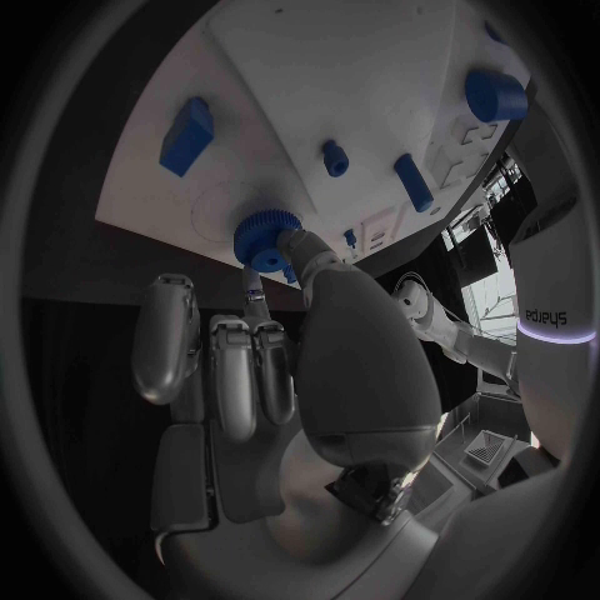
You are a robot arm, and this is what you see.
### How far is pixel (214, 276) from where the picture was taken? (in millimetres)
206 mm

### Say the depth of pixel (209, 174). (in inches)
3.4 in

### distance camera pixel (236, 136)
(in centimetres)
7.3 cm

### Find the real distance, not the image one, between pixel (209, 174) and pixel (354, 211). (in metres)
0.157 m

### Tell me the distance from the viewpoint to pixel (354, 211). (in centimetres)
18.1 cm

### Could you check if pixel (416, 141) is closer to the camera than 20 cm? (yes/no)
yes

